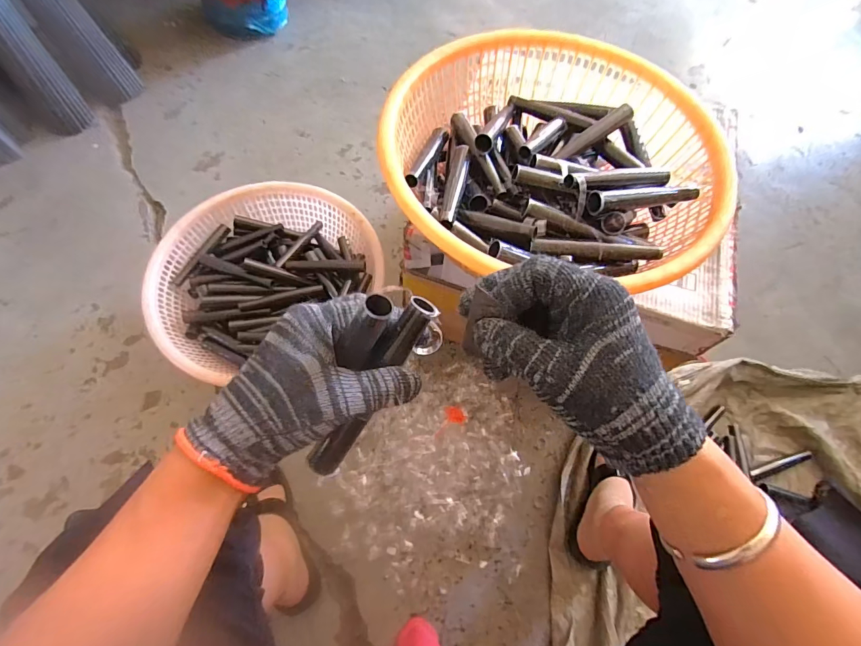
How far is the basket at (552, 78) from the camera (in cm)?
50.7
